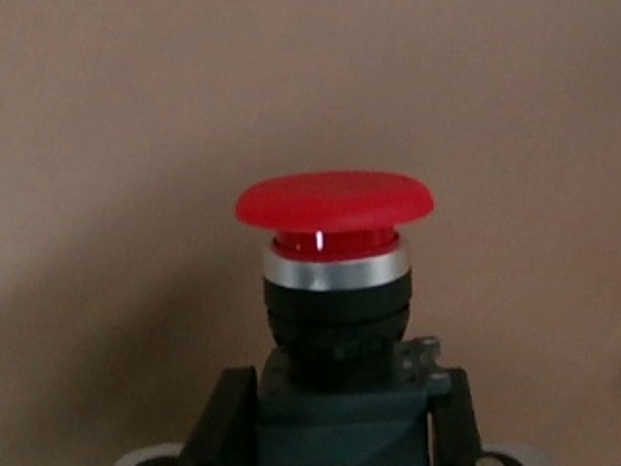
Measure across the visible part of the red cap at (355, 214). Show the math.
True size: about 3.6 cm
Edge pixels: (247, 222), (432, 209)
Size in pixels = sqrt((432 - 247)^2 + (222 - 209)^2) = 185 px
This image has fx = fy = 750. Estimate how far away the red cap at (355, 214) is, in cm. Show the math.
Depth = focal length * true size / size in pixels = 750 * 3.6 / 185 = 14.6 cm
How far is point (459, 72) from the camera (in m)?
0.407
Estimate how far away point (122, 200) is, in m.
0.402
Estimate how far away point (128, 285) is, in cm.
40.9
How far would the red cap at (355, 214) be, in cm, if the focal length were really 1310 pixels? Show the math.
Depth = focal length * true size / size in pixels = 1310 * 3.6 / 185 = 25.5 cm
